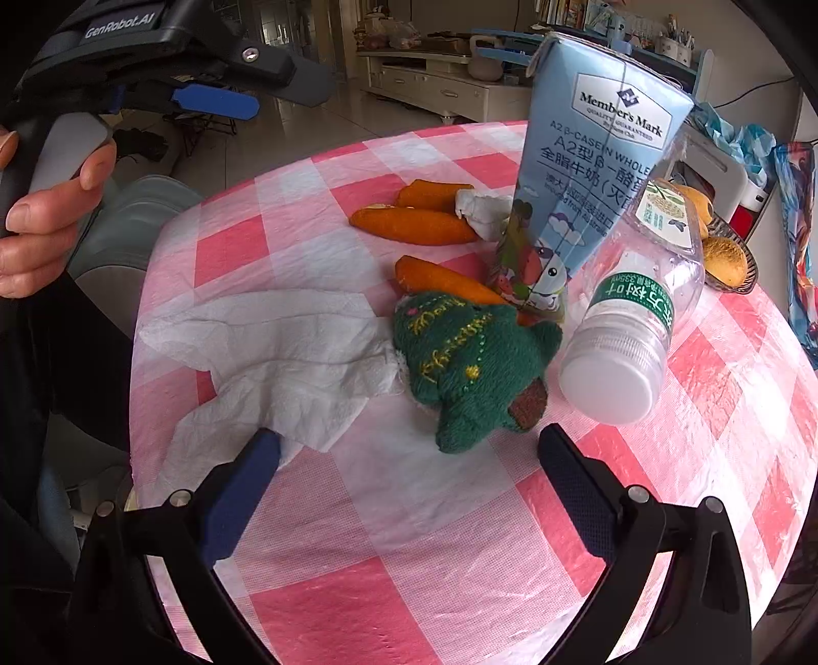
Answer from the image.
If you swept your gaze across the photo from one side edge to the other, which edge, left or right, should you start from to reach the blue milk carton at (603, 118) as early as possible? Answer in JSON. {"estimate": "right"}
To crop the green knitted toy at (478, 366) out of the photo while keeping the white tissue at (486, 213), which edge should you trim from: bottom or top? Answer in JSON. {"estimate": "bottom"}
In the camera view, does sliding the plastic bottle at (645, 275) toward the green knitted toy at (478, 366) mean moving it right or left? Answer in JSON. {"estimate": "left"}
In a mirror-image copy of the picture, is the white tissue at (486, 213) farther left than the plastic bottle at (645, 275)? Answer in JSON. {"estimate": "no"}
